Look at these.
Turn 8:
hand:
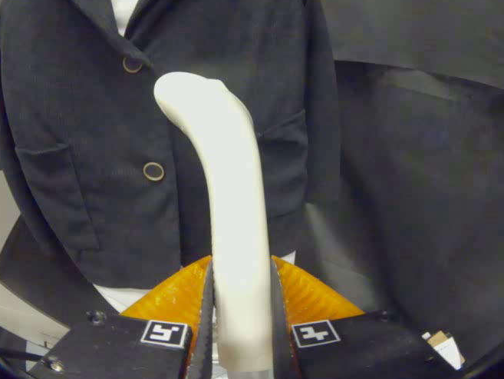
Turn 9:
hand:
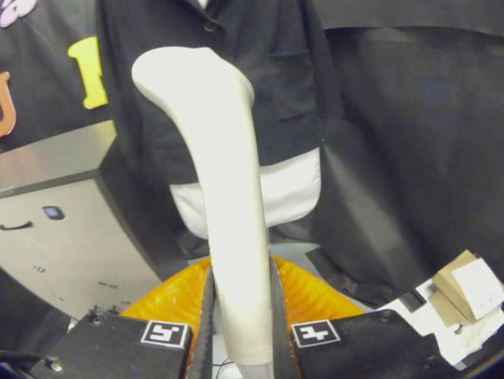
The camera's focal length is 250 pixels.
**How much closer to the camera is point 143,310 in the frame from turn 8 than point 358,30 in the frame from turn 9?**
43.6 cm.

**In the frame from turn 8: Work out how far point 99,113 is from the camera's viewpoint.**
19.7 cm.

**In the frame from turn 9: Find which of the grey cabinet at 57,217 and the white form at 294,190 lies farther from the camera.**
The white form.

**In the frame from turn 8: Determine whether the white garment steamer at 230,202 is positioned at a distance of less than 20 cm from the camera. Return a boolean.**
True

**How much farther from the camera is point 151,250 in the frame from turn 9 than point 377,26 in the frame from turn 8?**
18.1 cm.

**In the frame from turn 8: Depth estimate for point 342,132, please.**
59.0 cm.

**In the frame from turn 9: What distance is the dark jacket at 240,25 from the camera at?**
35.8 cm.

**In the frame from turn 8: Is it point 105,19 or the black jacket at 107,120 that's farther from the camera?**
The black jacket at 107,120.

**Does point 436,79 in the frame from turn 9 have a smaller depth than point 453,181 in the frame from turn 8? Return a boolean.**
False

